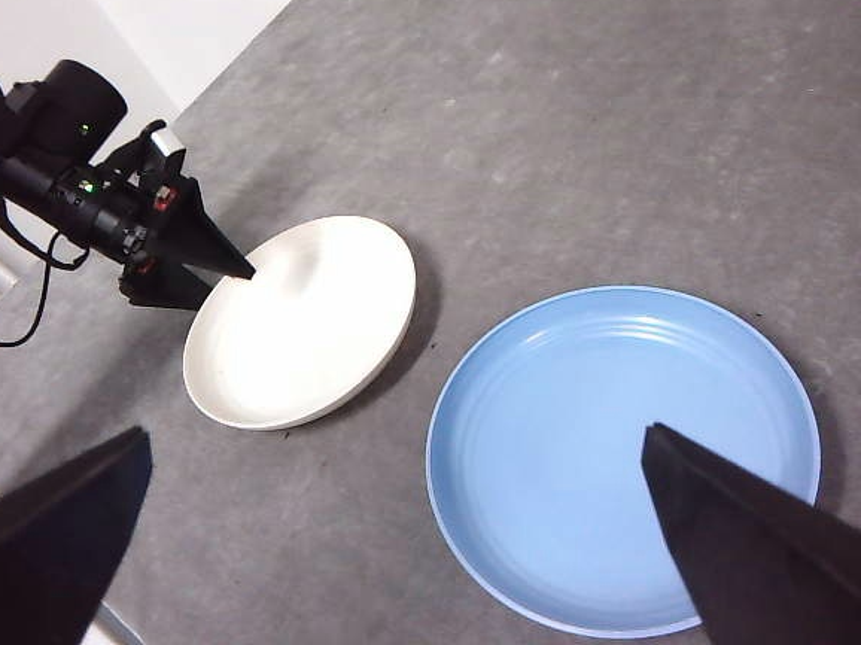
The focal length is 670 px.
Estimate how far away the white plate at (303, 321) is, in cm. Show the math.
Physical size ≈ 19.7 cm
Edges: (206, 416), (398, 234)
Apparent size = sqrt((398 - 206)^2 + (416 - 234)^2) = 265 px
Distance from the camera = focal length * physical size / apparent size = 670 * 19.7 / 265 = 49.8 cm
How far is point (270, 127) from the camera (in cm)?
76.7
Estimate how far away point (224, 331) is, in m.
0.554
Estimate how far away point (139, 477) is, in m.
0.119
